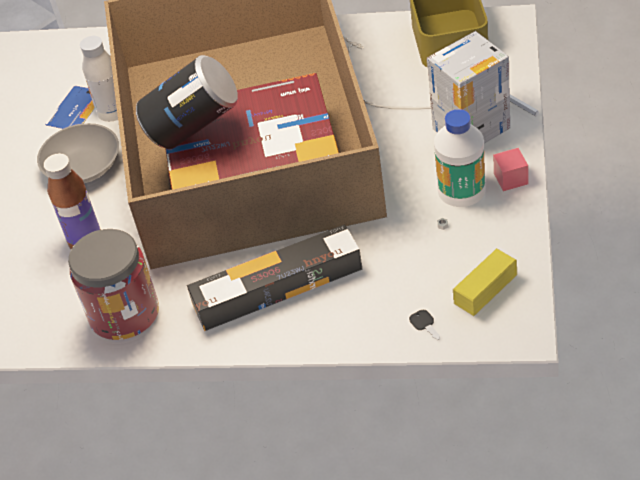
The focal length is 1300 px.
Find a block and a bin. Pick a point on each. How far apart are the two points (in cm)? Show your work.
Block: pixel (511, 169), depth ≈ 159.3 cm
Bin: pixel (445, 23), depth ≈ 184.6 cm
Gap across the image ≈ 22.9 cm
Depth gap = 184.6 − 159.3 = 25.3 cm
Straight-line distance = √(gap across the image² + depth gap²) = √(22.9² + 25.3²) = 34.1 cm
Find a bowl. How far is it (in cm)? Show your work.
Pixel: (82, 149)
Edges: (42, 145), (115, 157)
Size in the image = √((115 − 42)² + (157 − 145)²) = 74 px
Physical size ≈ 10.1 cm
Distance = focal length × physical size / size in the image = 1300 × 10.1 / 74 = 177.4 cm
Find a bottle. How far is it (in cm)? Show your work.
Pixel: (99, 77)
Edges: (86, 80), (112, 77)
Size in the image = √((112 − 86)² + (80 − 77)²) = 26 px
Physical size ≈ 3.5 cm
Distance = focal length × physical size / size in the image = 1300 × 3.5 / 26 = 175.0 cm
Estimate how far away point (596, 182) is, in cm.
244.2
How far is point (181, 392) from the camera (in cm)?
223.0
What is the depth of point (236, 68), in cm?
183.5
